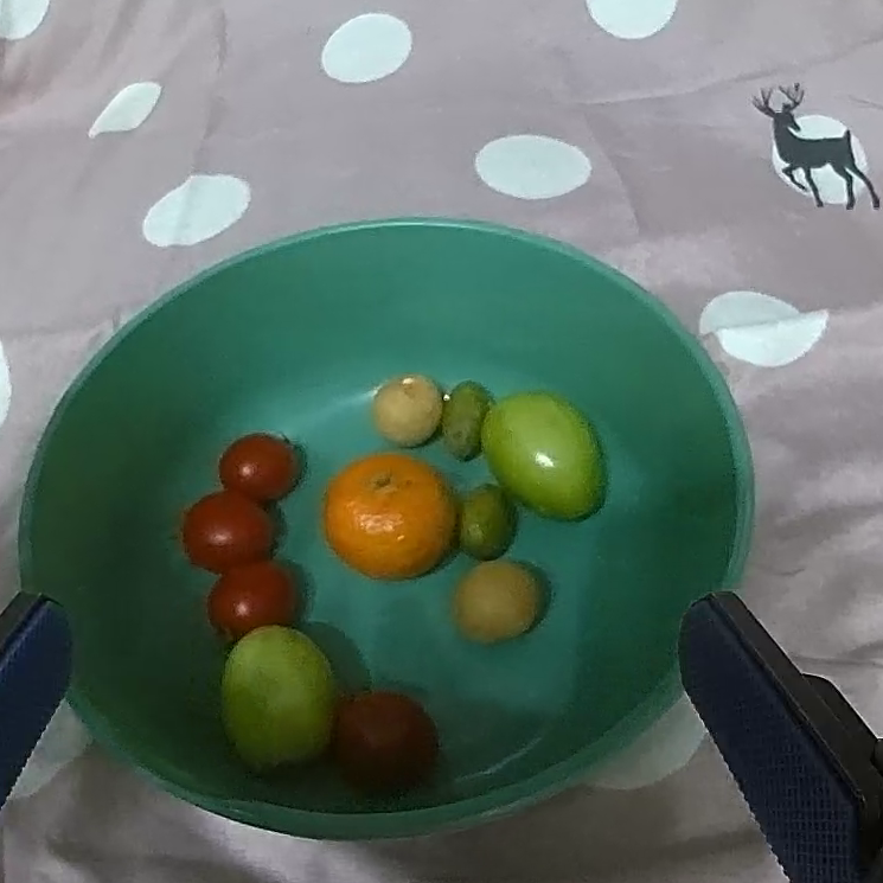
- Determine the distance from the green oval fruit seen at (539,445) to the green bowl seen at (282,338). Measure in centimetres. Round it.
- approximately 11 centimetres
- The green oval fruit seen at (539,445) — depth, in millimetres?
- approximately 244 millimetres
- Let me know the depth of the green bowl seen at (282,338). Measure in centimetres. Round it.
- approximately 28 centimetres
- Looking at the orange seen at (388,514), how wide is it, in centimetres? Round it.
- approximately 4 centimetres
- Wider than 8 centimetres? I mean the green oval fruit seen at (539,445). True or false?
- false
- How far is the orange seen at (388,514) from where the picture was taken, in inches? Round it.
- approximately 9 inches
